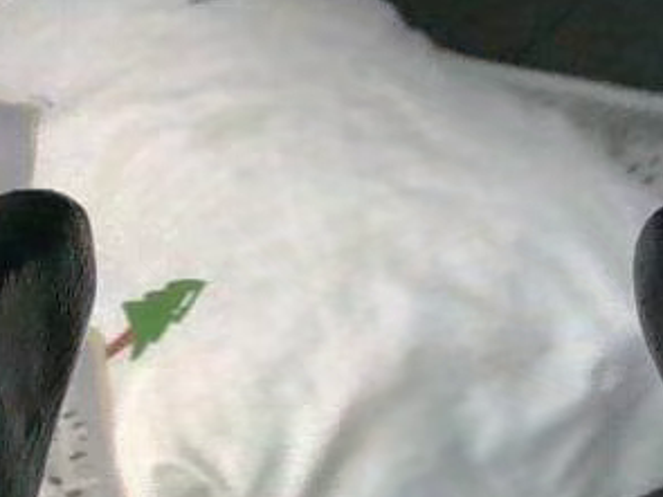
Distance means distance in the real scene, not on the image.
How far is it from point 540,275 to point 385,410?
102mm

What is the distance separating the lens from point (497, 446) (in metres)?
0.44

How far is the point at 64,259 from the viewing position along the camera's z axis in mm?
95

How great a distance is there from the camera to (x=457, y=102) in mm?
521

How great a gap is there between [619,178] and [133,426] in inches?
11.24

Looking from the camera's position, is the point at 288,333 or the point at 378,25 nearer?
the point at 288,333

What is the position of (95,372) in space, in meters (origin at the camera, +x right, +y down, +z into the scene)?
(-0.117, 0.061, 0.458)

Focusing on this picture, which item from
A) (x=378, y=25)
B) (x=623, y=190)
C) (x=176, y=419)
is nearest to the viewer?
(x=176, y=419)

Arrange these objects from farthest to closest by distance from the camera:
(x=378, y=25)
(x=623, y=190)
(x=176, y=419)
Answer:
(x=378, y=25) → (x=623, y=190) → (x=176, y=419)

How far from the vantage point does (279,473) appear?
40.9 cm

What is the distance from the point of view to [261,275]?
0.44 m

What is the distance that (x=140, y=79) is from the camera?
55.8 cm

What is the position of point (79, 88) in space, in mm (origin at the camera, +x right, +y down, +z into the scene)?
(-161, -102, 577)

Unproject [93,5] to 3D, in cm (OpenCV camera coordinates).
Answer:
(-16.9, -17.1, 63.5)

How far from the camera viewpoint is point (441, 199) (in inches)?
18.34

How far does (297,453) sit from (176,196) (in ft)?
0.51

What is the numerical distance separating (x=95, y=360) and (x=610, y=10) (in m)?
0.51

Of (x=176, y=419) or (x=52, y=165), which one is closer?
(x=176, y=419)

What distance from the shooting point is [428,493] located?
1.411ft

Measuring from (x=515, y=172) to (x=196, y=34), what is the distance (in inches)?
8.82

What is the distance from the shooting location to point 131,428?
1.359 feet

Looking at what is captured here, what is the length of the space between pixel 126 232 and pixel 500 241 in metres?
0.19
